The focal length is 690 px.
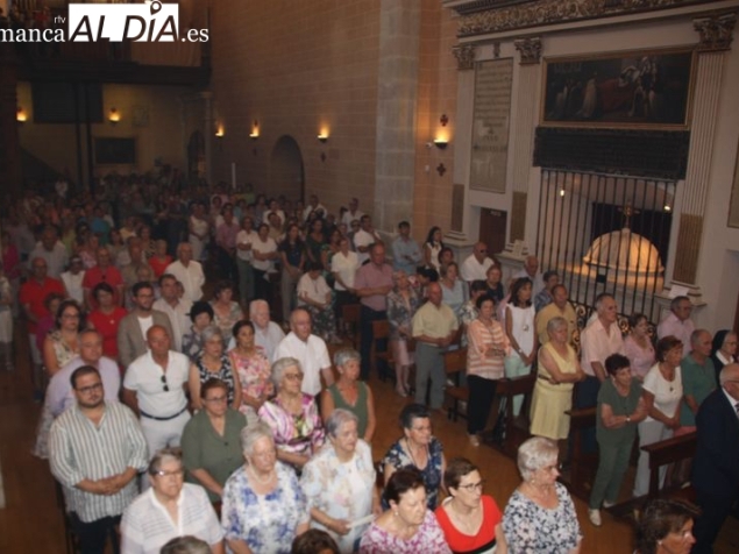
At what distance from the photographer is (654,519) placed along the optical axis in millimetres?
3341

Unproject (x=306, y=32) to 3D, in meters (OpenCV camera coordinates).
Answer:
(-1.44, -5.59, 15.80)

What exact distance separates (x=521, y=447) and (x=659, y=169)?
5.55 m

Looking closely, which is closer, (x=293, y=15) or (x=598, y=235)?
(x=598, y=235)

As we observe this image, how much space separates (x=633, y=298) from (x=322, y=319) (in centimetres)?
387

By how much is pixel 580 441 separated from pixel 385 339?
3369 millimetres

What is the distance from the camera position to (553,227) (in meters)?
10.0

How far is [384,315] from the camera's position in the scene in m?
8.75

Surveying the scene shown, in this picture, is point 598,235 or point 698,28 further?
point 598,235

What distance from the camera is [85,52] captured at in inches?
892

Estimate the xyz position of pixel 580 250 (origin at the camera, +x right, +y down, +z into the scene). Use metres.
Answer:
(3.11, -0.39, 10.24)

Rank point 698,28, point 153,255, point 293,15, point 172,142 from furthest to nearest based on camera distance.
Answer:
point 172,142
point 293,15
point 153,255
point 698,28

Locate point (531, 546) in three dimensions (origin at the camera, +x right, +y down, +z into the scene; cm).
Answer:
(88, 147, 379)

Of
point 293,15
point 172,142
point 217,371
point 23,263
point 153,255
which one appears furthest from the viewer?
point 172,142

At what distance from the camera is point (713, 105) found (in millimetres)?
7607

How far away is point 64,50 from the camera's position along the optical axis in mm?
22223

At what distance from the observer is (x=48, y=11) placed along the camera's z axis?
18.6m

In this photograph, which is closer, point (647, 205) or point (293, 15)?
point (647, 205)

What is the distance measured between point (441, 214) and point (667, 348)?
729 centimetres

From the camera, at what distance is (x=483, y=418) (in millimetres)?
7083

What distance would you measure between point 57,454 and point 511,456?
168 inches

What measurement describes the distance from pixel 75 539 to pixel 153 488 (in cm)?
144

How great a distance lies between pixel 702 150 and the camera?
7771mm
